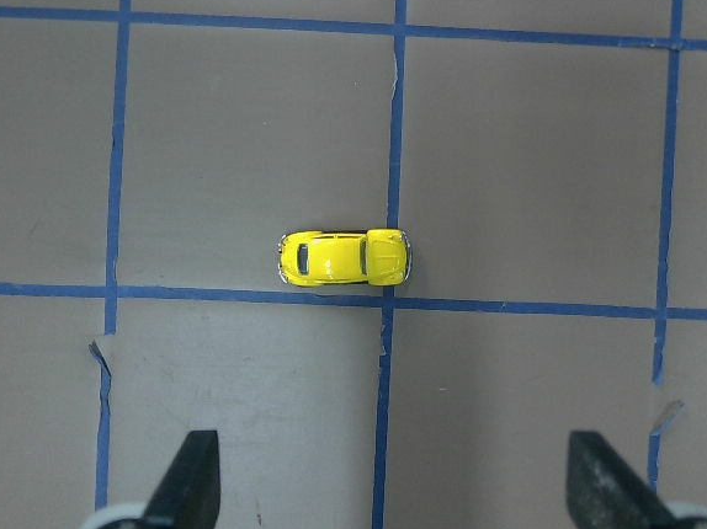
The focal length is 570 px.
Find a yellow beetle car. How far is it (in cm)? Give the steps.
Pixel: (375, 256)
Opposite edges: (278, 257), (410, 257)
Apparent size = 410 - 278 = 132 px
Real size ≈ 11.1 cm
Depth = focal length × real size / apparent size = 570 × 11.1 / 132 = 47.9 cm
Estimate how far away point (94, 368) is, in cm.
49.5
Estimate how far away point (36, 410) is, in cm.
49.4
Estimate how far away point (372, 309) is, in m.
0.50
